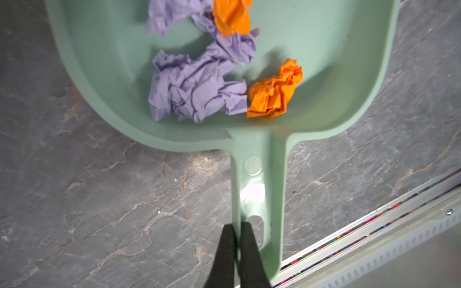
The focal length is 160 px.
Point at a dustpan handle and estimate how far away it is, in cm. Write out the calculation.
Location: (258, 155)
Endpoints: (232, 204), (284, 202)
Span in the image = √((284 - 232)² + (204 - 202)²) = 52 px
Real span ≈ 2.8 cm
Distance from the camera = focal length · real span / span in the image = 160 · 2.8 / 52 = 8.6 cm
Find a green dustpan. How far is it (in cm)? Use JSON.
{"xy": [336, 35], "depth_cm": 10.2}
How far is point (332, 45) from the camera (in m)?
0.10
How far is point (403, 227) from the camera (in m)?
0.23
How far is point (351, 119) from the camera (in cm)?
8.7
